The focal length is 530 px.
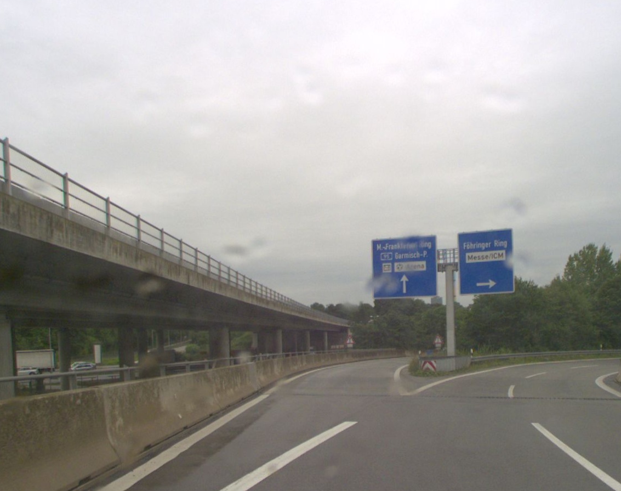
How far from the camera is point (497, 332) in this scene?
49.5 metres

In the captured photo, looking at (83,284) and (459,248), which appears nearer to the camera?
(83,284)

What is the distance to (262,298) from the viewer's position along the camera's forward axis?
42.6m

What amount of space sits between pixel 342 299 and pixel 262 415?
1081 inches

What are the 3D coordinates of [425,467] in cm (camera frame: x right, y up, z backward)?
(149, -279, -639)

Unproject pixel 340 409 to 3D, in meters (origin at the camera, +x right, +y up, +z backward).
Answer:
(0.78, -4.13, -13.10)

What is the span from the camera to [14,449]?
4823 mm

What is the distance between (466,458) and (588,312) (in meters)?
55.6

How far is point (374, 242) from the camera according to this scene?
130ft

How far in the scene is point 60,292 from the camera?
18.9 m

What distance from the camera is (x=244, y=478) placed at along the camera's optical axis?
603 centimetres

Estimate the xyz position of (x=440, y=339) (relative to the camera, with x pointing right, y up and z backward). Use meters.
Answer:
(13.84, -9.79, -54.95)

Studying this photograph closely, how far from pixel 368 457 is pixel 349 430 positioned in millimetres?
2556

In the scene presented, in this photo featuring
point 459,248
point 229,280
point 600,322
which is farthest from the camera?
point 600,322

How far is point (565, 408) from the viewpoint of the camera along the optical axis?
12.9 meters

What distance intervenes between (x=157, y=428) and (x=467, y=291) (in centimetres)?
3151

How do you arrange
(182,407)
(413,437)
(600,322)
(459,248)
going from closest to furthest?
(413,437) < (182,407) < (459,248) < (600,322)

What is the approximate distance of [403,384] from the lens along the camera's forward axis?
2191 cm

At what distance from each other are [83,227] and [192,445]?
23.6 feet

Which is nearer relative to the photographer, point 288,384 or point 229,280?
point 288,384

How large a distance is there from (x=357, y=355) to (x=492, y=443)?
49.4m

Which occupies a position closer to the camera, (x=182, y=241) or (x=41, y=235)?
(x=41, y=235)

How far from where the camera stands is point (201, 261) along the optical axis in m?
25.2
